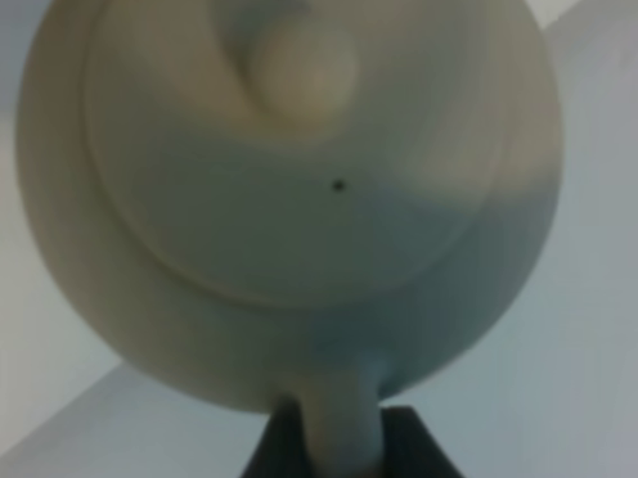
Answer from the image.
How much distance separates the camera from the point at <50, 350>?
0.388 m
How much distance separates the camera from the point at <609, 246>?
0.476 m
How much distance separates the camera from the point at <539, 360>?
0.468 m
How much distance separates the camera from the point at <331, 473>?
0.100 m
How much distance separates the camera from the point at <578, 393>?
0.463 m
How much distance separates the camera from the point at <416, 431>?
0.106 m
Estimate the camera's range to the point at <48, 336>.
0.373 m
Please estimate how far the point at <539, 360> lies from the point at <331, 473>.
0.392 m
